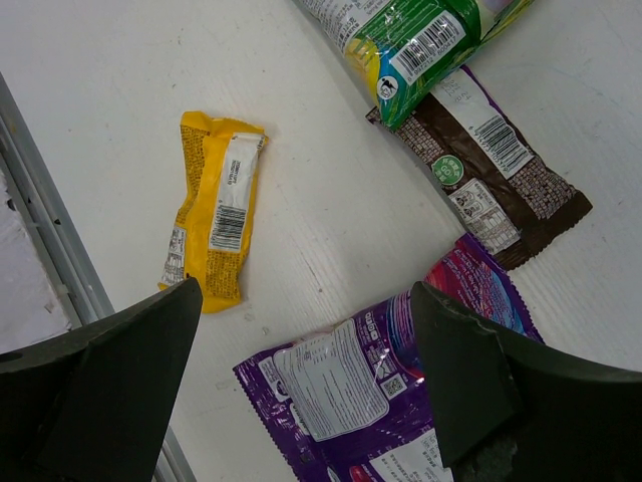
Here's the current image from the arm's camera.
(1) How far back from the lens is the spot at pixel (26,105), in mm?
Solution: 330mm
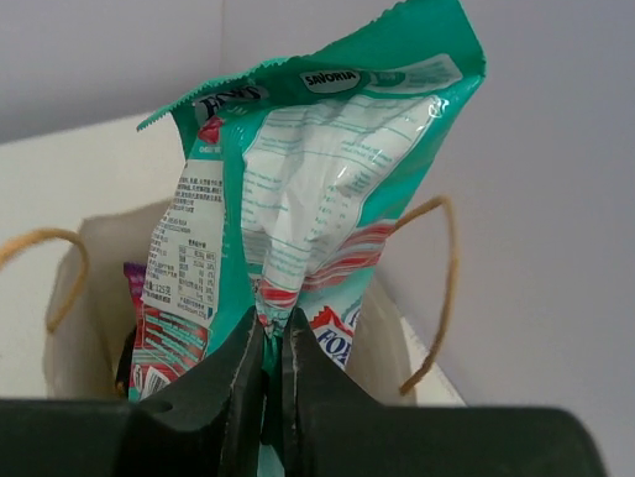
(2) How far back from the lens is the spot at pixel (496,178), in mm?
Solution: 412mm
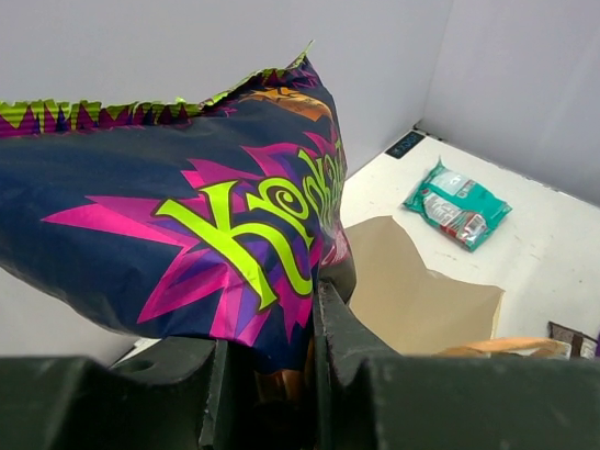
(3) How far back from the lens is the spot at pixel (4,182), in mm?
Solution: 107mm
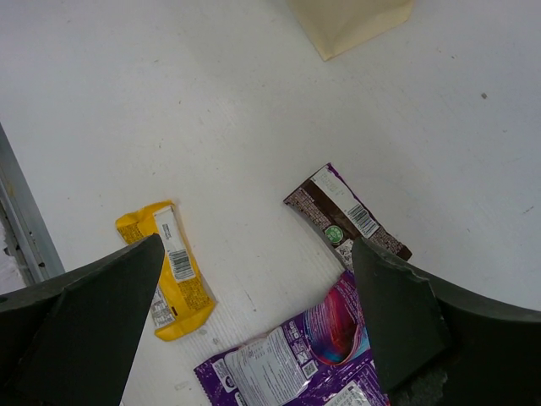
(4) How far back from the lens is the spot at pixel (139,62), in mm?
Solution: 406mm
